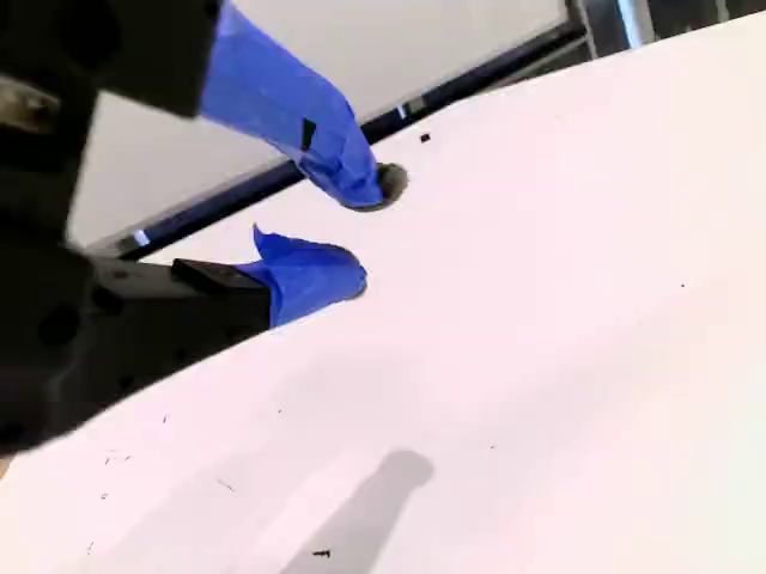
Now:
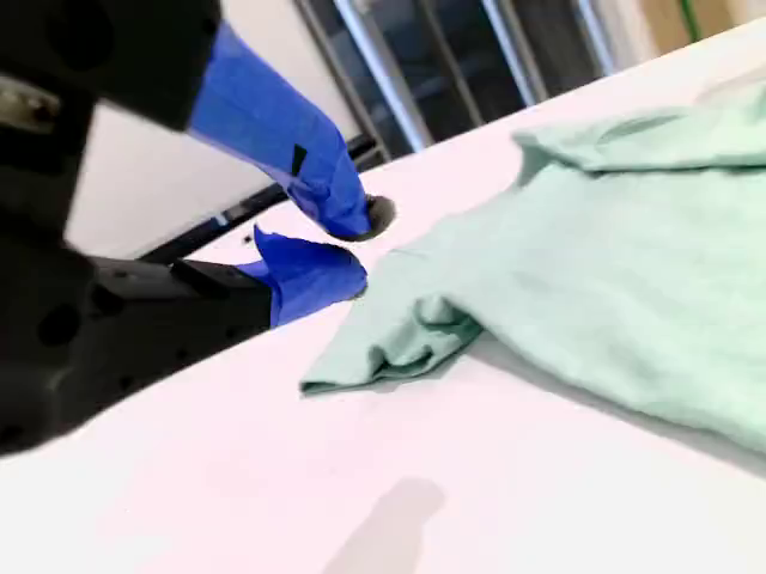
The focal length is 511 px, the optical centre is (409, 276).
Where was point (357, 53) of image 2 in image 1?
out of view
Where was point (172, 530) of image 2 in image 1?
[326, 452]
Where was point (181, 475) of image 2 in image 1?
[339, 392]
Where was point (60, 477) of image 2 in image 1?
[241, 355]
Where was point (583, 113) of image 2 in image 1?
out of view
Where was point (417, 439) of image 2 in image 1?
[618, 452]
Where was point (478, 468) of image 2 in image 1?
[719, 535]
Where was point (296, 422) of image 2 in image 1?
[459, 372]
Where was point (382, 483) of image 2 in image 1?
[565, 497]
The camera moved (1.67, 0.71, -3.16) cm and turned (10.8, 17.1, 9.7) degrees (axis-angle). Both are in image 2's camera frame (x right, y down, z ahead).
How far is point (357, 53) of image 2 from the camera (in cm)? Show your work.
In image 1: out of view, so can't triangulate
Depth ≈ 174.9 cm
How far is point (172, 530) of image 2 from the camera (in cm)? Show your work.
In image 1: (326, 452)
Lens distortion: too large to triangulate
Depth ≈ 16.0 cm
